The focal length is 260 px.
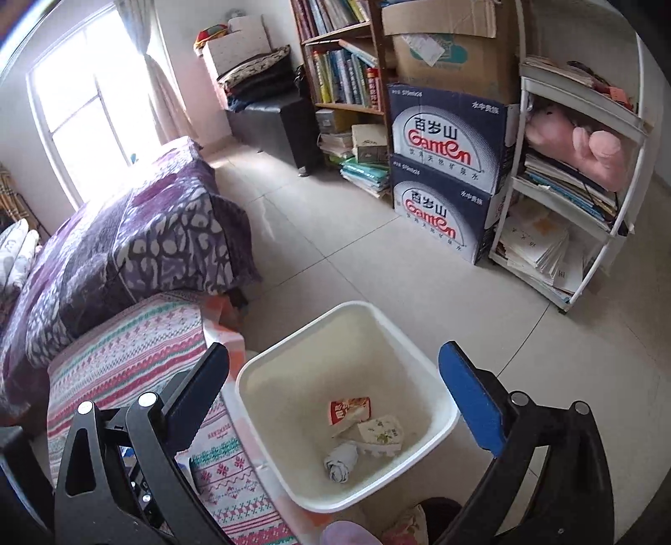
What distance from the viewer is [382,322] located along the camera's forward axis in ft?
1.123

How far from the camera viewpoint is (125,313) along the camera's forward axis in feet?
1.432

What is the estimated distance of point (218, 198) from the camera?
56.8 centimetres

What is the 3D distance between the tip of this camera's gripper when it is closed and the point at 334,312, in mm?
234

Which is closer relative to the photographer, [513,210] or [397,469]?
[397,469]

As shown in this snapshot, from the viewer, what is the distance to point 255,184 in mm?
1332

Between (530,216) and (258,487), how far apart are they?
887 millimetres

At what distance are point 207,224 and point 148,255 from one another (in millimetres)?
161

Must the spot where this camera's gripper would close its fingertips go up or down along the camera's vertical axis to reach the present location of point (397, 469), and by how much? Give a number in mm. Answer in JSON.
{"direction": "down", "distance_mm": 171}

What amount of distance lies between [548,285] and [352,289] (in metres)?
0.576

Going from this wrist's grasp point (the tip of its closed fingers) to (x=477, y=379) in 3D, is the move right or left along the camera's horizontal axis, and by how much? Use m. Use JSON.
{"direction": "right", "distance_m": 0.049}

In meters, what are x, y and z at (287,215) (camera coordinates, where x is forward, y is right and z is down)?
(1.044, -0.201, -0.243)

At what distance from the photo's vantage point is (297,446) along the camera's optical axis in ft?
1.197

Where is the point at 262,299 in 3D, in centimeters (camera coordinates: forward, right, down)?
(76.2, -22.0, 7.5)

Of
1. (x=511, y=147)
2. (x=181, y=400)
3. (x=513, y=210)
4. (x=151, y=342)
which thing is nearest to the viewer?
(x=181, y=400)

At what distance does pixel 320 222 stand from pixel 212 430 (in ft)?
2.681

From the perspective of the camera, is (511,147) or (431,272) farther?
(431,272)

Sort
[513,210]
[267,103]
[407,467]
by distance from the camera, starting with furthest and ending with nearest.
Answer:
[267,103], [513,210], [407,467]

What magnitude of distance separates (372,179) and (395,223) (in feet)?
0.590

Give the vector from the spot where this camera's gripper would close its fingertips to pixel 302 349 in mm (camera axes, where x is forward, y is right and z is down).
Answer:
(227, -48, 70)

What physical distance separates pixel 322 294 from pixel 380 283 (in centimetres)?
16.8

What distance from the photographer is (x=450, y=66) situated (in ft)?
1.361

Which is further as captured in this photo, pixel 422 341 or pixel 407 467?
pixel 422 341

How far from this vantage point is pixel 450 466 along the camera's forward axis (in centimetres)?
38.1

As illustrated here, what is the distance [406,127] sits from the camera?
647mm

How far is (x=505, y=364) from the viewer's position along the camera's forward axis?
495 millimetres

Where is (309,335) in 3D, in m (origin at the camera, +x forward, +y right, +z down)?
(0.353, -0.036, 0.085)
